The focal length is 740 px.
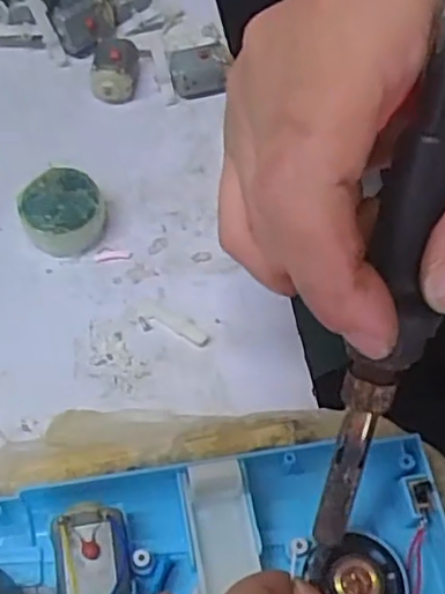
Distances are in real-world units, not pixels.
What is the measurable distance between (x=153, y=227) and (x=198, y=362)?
6.5 cm

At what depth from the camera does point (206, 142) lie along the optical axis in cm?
33.2

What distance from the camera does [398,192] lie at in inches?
6.79

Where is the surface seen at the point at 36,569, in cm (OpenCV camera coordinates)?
(-5.3, 7.8, 20.6)

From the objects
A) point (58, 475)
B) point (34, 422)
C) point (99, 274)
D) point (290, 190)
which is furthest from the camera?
point (99, 274)

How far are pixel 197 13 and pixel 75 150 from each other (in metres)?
0.100

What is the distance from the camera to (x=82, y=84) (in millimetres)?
346

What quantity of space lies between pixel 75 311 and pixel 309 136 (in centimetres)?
15.7

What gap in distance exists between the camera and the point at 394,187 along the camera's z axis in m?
0.172

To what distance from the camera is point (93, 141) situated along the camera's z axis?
332 millimetres

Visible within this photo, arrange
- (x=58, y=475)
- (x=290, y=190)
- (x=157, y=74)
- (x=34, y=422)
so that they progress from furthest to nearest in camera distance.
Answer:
(x=157, y=74) → (x=34, y=422) → (x=58, y=475) → (x=290, y=190)

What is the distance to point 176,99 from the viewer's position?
342 mm

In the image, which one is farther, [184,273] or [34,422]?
[184,273]

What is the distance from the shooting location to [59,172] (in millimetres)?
299

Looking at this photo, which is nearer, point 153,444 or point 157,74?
point 153,444

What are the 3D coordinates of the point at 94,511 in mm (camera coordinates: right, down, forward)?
(-35, 59, 198)

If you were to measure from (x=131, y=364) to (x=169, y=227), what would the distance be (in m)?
0.065

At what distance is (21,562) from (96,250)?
0.438ft

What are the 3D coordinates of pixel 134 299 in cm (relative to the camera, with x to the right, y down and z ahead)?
(-3.5, 0.1, 28.9)

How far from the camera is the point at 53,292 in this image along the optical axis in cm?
28.8

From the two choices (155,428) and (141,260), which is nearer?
(155,428)

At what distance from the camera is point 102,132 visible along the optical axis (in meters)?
0.337

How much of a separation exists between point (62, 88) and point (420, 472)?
239mm
